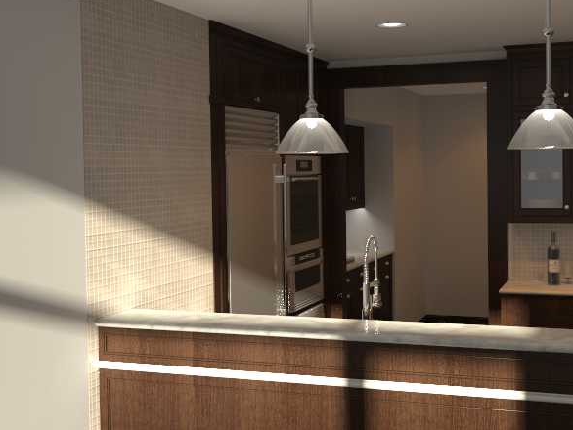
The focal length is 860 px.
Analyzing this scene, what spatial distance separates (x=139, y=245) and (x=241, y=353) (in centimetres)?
87

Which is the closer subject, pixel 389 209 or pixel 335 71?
pixel 335 71

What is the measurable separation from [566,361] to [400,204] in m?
5.90

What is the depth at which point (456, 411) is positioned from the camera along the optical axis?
329 centimetres

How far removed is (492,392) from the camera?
3216mm

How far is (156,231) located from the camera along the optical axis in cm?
431

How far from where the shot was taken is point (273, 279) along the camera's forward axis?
227 inches

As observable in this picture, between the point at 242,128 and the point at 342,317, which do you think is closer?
the point at 242,128

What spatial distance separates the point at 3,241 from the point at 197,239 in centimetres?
160

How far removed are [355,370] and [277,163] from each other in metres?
2.62

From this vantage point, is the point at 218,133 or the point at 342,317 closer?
the point at 218,133

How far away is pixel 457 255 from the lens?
10.1 m

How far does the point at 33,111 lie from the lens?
3.40m

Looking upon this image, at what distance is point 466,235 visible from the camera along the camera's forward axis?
32.9ft

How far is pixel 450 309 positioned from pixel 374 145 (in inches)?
98.5

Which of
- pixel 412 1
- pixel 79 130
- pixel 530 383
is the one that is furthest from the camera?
pixel 412 1

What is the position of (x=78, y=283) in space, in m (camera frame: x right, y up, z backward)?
(-0.88, -0.29, -3.69)

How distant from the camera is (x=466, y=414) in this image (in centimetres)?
328

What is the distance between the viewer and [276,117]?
19.3 feet

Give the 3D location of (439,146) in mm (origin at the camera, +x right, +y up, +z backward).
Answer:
(1796, 809, -10091)

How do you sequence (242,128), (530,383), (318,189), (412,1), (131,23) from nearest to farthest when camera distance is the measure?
(530,383), (131,23), (412,1), (242,128), (318,189)

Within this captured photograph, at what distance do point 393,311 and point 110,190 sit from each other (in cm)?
536

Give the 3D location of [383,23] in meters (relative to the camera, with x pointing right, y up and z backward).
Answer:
(0.57, 1.12, -5.05)
